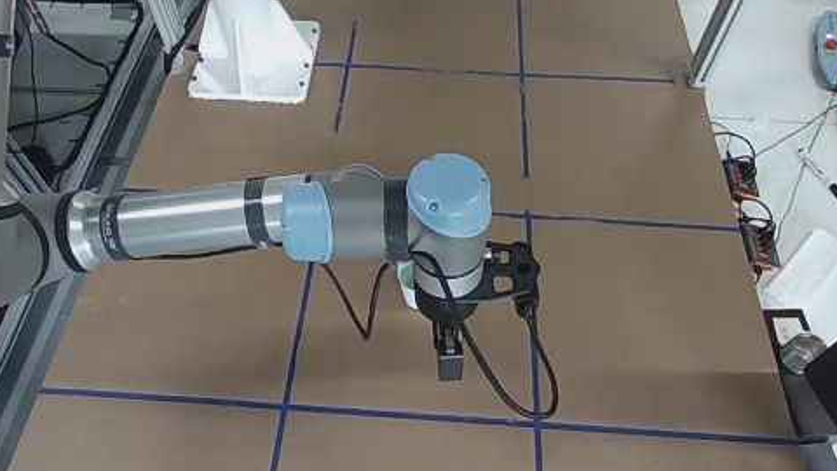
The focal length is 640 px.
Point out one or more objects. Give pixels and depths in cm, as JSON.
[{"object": "silver metal cup", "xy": [797, 351], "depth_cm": 108.4}]
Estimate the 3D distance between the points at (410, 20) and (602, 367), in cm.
95.3
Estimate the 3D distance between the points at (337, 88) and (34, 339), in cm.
132.9
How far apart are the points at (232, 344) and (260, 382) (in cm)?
8.8
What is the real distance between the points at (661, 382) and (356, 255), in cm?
68.2
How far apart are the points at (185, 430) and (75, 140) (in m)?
1.678
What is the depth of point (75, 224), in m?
0.710
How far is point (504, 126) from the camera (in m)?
1.373
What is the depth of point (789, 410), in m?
1.025
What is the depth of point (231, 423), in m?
1.008
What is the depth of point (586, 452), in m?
0.981
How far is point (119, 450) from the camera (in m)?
0.982
